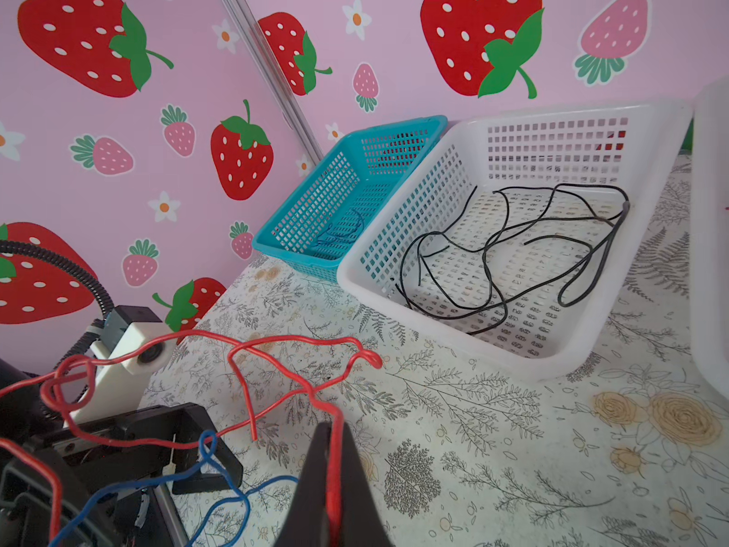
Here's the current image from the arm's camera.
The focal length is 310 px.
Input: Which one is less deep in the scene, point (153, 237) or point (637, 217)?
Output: Point (637, 217).
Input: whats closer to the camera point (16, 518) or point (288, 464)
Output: Point (16, 518).
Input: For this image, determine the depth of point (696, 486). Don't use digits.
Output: Twenty-five centimetres.
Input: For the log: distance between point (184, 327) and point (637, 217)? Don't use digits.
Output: Eighty-one centimetres.
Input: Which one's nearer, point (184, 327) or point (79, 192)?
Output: Point (79, 192).
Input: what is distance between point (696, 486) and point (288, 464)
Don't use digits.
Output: Thirty-six centimetres.
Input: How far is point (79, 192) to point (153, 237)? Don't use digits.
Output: Fourteen centimetres.
